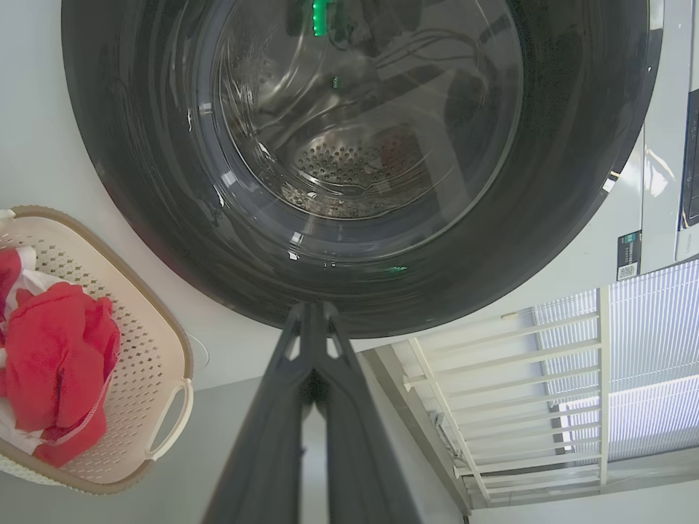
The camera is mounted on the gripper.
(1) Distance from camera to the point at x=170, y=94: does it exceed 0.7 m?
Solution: no
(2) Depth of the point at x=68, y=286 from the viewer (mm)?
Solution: 362 mm
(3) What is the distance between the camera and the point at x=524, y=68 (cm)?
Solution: 32.2 cm
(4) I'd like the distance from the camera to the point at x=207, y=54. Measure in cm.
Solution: 33.1 cm
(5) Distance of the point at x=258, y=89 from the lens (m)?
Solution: 0.373 m
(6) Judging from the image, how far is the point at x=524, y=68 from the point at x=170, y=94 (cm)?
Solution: 31.4 cm
